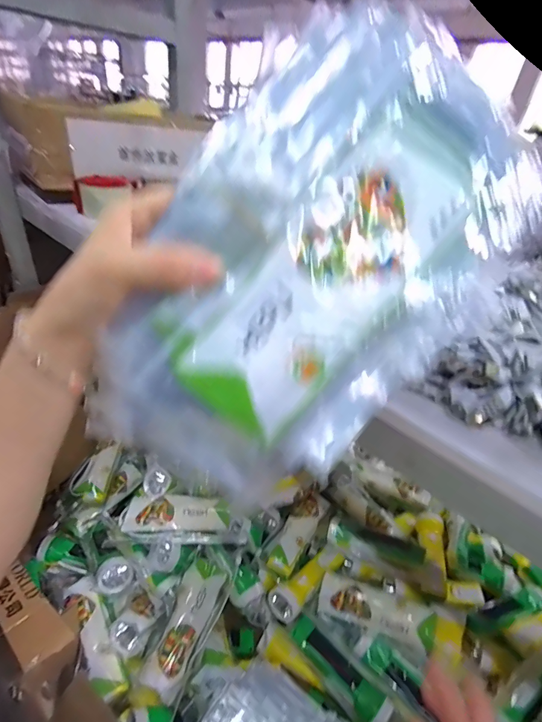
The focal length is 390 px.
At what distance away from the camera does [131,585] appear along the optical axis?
1.864 feet

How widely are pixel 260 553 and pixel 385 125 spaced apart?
58.5 centimetres

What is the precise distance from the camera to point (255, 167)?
20.8 centimetres

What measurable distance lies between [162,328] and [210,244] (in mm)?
54

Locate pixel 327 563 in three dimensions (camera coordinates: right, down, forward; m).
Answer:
(0.101, 0.363, 0.651)

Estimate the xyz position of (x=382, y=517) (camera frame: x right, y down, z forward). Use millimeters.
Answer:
(210, 299, 702)

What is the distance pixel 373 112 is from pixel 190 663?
24.11 inches

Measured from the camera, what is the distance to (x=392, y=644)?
0.516 metres

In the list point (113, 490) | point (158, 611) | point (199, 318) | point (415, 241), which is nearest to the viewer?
point (415, 241)

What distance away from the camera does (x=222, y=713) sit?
1.392 feet

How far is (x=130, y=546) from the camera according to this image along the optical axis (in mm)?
573

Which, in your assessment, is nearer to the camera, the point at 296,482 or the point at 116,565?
the point at 116,565

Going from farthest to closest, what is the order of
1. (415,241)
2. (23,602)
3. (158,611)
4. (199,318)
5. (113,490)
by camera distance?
(113,490) > (158,611) > (23,602) > (199,318) > (415,241)

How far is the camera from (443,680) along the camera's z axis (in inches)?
10.28

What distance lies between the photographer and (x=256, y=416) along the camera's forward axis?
21.8 centimetres

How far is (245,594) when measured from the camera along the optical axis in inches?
21.33

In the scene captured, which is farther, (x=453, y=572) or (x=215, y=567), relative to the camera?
(x=453, y=572)

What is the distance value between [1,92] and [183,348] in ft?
2.586

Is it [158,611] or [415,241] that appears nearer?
[415,241]

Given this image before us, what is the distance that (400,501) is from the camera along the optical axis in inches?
30.26

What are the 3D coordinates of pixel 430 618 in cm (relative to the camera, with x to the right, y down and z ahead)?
(23.3, 37.8, 52.4)

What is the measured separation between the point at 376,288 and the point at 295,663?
61.0cm

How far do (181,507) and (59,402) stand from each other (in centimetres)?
38.1
